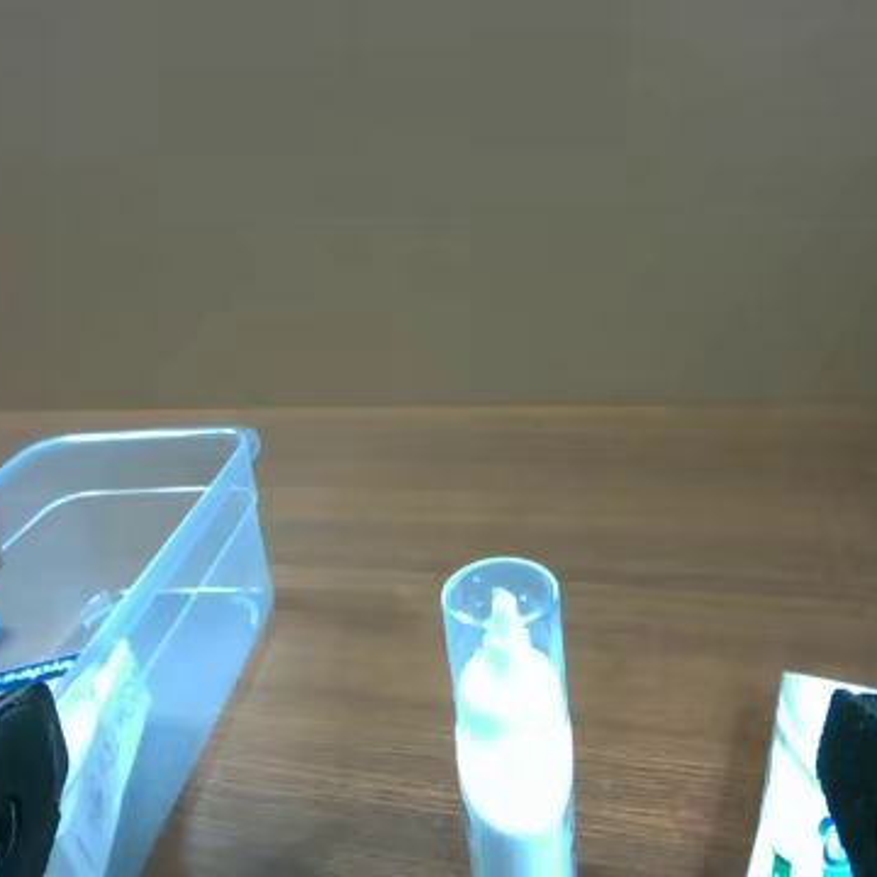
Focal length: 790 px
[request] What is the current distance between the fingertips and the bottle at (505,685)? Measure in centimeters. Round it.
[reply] 10
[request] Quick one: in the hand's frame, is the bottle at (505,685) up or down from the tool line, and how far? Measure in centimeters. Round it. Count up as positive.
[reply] -6
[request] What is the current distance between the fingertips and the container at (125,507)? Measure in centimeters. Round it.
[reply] 38
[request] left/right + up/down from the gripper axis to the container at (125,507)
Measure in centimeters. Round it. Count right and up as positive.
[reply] (-18, -14)
